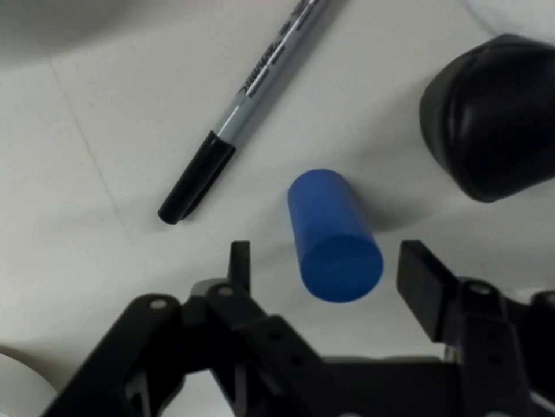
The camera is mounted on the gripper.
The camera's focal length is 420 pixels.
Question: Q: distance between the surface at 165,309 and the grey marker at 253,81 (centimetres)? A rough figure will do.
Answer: My estimate is 10 cm.

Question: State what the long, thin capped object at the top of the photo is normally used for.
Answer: Writing or drawing

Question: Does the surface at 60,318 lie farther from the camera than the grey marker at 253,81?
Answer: Yes.

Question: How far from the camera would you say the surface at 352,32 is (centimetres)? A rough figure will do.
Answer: The depth is 17 cm.

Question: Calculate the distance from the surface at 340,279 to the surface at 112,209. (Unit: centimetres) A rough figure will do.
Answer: It comes to 11 cm.

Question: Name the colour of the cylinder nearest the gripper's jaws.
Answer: Blue

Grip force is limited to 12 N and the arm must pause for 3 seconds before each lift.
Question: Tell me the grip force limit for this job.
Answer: The grip force limit is 12 N.

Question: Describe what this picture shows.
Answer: A black gripper is open near a blue cylinder on a pale surface, with a grey and black marker and a rounded black object nearby.

